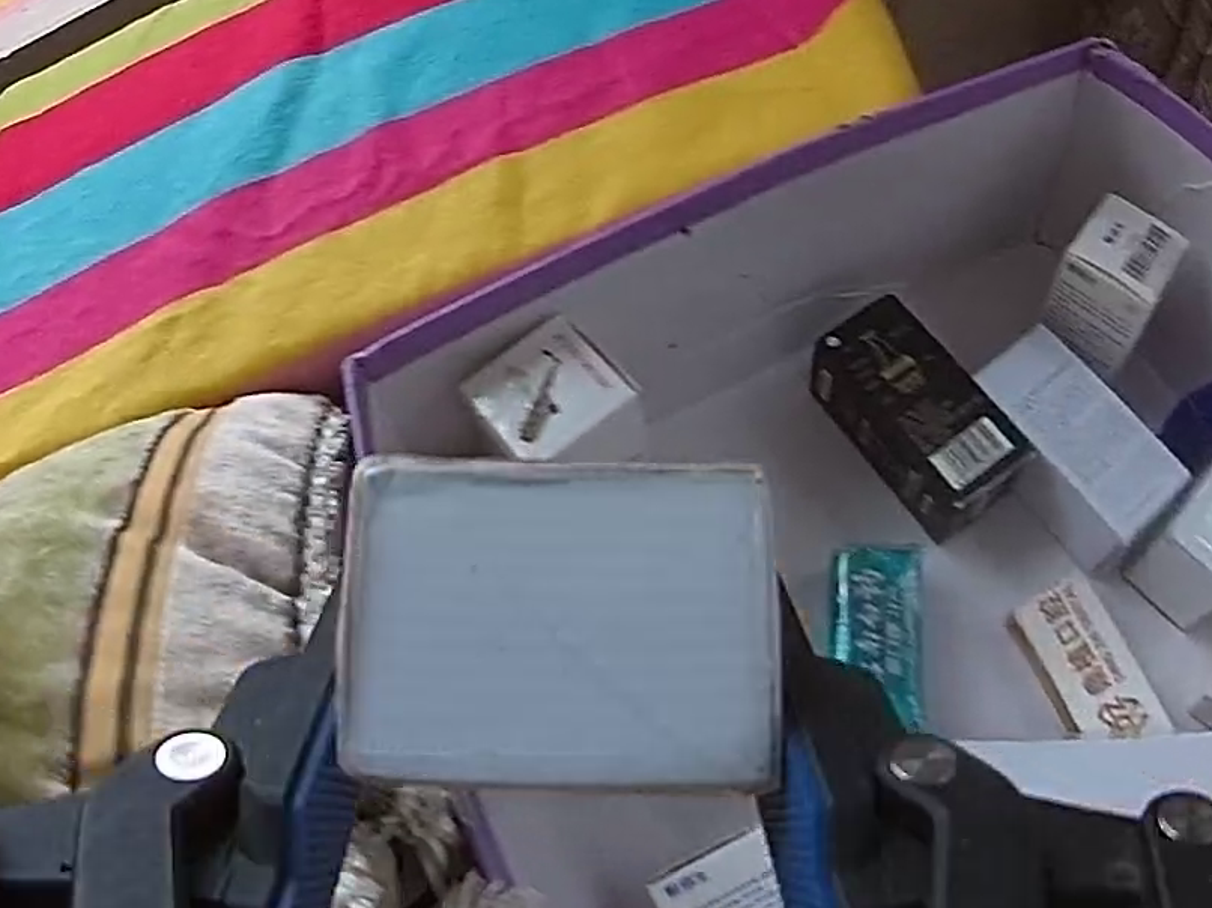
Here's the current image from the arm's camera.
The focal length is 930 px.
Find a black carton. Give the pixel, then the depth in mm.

(916, 414), 303mm

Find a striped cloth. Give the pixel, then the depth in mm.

(187, 38), 403mm

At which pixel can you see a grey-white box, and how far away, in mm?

(555, 624), 85mm

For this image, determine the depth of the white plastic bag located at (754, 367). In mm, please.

This image doesn't seem to have a white plastic bag in it.

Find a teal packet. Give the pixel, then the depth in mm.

(874, 624), 277mm

